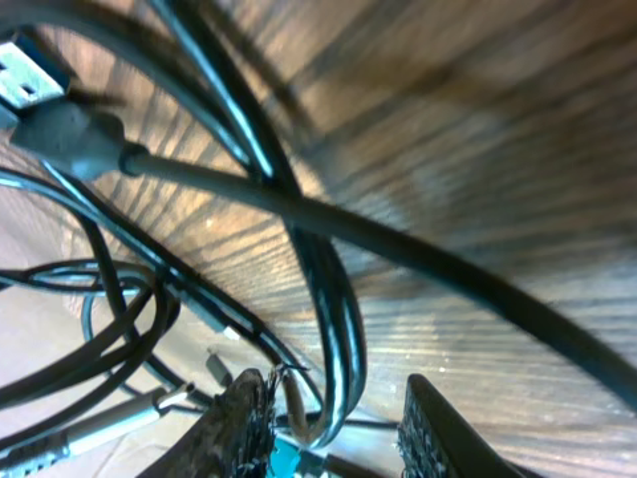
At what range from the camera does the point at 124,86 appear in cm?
8.6

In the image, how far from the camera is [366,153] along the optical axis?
69 millimetres

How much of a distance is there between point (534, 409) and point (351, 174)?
8.8 centimetres

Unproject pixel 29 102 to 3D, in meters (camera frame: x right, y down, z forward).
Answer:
(-0.066, -0.031, 0.101)

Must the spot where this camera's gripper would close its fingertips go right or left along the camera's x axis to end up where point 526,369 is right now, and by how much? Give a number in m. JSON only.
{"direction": "right", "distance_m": 0.044}

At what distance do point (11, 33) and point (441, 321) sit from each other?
0.107 m

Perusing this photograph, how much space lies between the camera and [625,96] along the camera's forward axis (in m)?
0.042

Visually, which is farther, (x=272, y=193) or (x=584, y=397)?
(x=584, y=397)

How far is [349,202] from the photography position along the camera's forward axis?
0.082m

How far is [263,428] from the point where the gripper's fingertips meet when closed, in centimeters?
1.9

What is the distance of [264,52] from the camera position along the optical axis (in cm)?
6.3

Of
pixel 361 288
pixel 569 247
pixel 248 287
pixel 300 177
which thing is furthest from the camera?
pixel 248 287

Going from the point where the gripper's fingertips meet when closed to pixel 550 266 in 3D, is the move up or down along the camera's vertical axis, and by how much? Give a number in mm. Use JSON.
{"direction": "up", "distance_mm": 30}

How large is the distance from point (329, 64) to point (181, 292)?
0.128 m

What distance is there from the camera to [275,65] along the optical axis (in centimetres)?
6.4

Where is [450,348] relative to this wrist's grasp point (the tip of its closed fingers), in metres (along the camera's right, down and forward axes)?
(0.029, -0.006, 0.015)

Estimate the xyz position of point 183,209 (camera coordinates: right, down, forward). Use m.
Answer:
(-0.036, -0.008, 0.119)

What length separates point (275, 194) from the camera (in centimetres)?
7.0

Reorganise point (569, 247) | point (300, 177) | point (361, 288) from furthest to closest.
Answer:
1. point (361, 288)
2. point (300, 177)
3. point (569, 247)

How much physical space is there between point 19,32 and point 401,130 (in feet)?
0.249

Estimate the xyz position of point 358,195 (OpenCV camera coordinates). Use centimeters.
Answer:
(0.8, -0.8, 7.9)

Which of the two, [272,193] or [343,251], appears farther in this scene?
[343,251]

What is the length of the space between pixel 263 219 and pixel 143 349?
8.8 centimetres

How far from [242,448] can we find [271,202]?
1.71 inches

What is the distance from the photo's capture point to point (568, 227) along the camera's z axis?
0.196 feet

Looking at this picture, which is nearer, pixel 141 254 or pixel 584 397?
pixel 584 397

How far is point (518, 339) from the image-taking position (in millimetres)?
89
